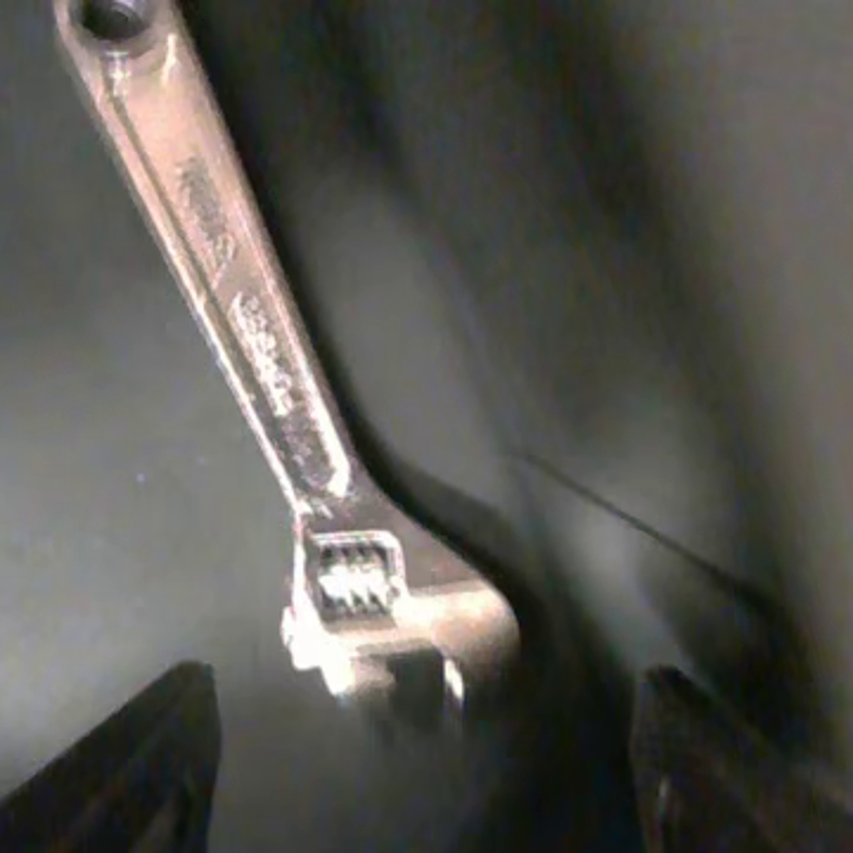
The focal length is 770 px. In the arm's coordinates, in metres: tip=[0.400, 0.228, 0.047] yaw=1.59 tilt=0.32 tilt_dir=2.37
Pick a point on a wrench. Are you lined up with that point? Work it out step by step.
Wrench: pixel (392, 600)
Going straight down, the gripper lands at: (360, 554)
Error right in the image ≈ 0.006 m
Error up in the image ≈ -0.010 m
Image right, in the arm's axes = (cos(yaw), sin(yaw)) = (cos(1.59), sin(1.59)) = (-0.019, 1.000)
Image up, in the arm's axes = (-sin(yaw), cos(yaw)) = (-1.000, -0.019)
Move = error right × image right + error up × image up = 0.006 × (-0.019, 1.000) + (-0.010) × (-1.000, -0.019) = (0.010, 0.006) m
New position = tip + move = (0.400, 0.228) + (0.010, 0.006) = (0.410, 0.234) m
Distance to move = √(0.010² + 0.006²) = 0.012 m
Lined up (within 0.02 m)? 0.012 < 0.02, so yes
